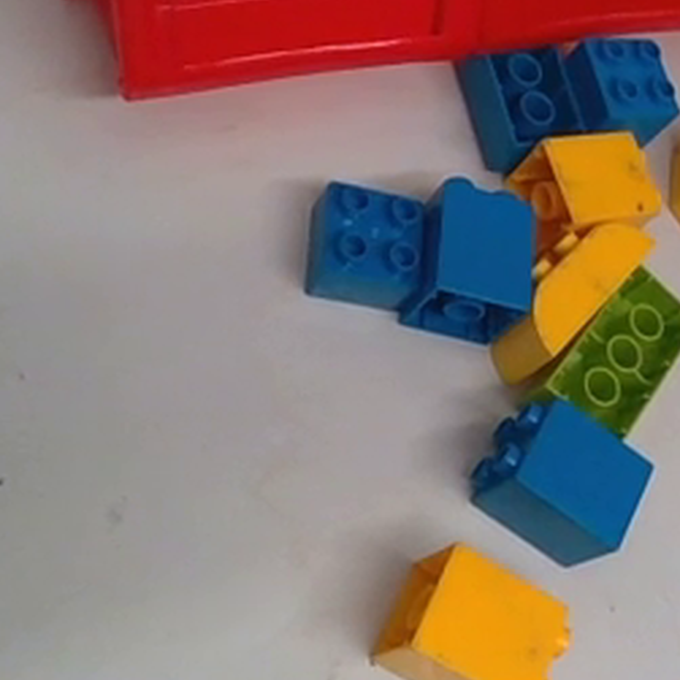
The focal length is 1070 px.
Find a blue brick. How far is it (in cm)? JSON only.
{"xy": [521, 101], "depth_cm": 36.5}
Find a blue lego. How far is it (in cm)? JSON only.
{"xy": [478, 250], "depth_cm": 32.7}
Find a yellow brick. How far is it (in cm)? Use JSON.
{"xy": [472, 635], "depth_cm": 28.2}
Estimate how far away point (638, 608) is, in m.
0.343
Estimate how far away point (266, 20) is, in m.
0.307
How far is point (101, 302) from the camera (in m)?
0.303
